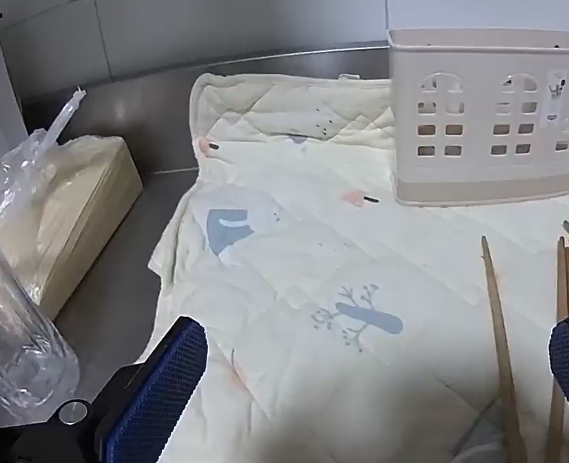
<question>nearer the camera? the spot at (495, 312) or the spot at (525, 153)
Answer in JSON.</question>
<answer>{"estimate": "spot at (495, 312)"}</answer>
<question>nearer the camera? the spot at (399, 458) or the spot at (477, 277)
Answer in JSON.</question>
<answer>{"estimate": "spot at (399, 458)"}</answer>
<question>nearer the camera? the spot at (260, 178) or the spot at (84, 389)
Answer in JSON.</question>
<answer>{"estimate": "spot at (84, 389)"}</answer>
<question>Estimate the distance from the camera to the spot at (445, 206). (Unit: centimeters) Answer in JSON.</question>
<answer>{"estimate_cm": 35.0}</answer>
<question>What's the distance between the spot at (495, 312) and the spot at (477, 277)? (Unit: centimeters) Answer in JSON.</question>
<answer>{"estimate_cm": 3.5}</answer>
